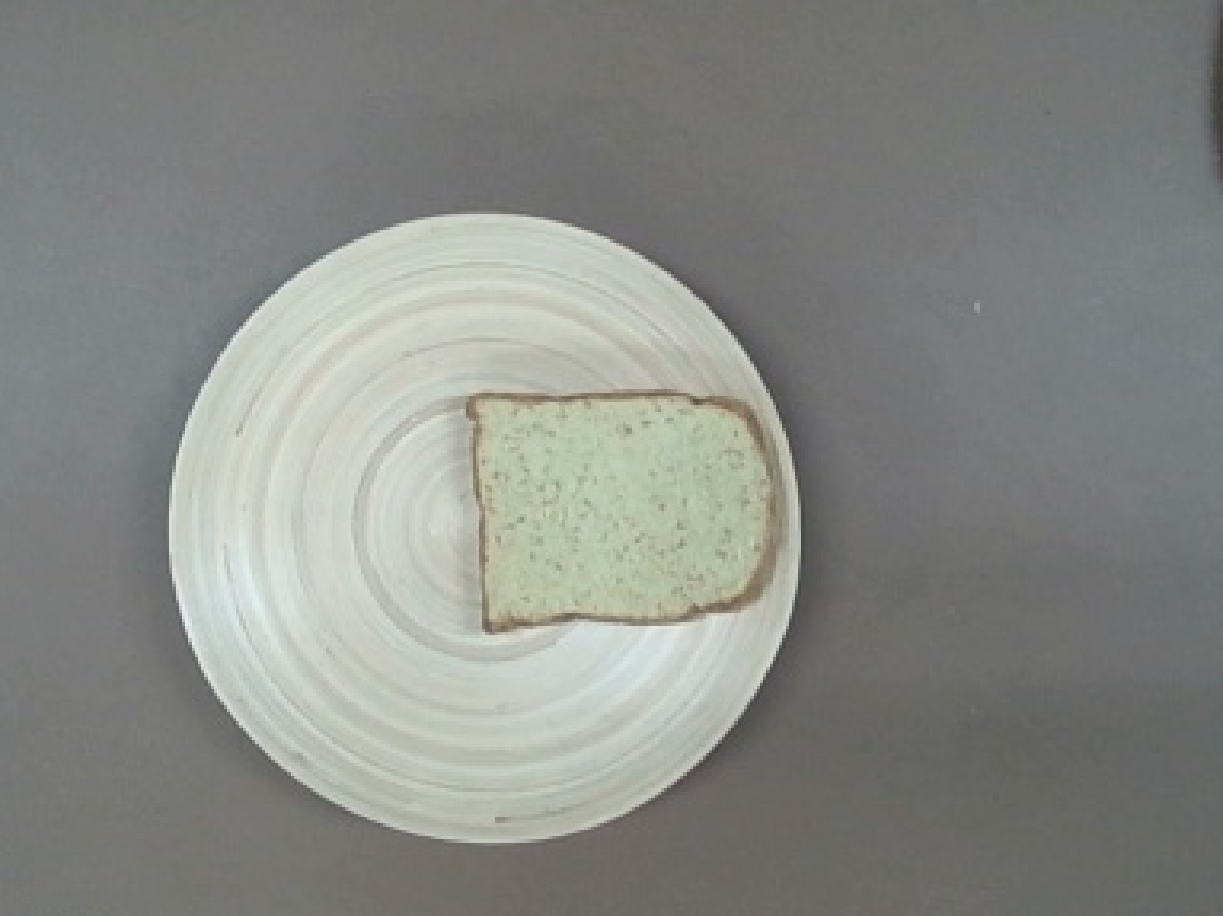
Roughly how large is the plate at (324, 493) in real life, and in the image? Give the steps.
Actual span ≈ 30.1 cm
Edge pixels: (170, 528), (799, 528)
Span in the image = 799 - 170 = 629 px
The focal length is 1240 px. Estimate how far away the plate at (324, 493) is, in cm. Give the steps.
Distance from the camera = focal length × actual span / span in the image = 1240 × 30.1 / 629 = 59.3 cm
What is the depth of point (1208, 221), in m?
0.619
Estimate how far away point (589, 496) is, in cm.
58.7
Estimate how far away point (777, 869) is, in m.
0.644
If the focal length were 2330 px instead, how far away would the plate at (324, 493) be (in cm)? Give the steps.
Distance from the camera = focal length × actual span / span in the image = 2330 × 30.1 / 629 = 111.5 cm
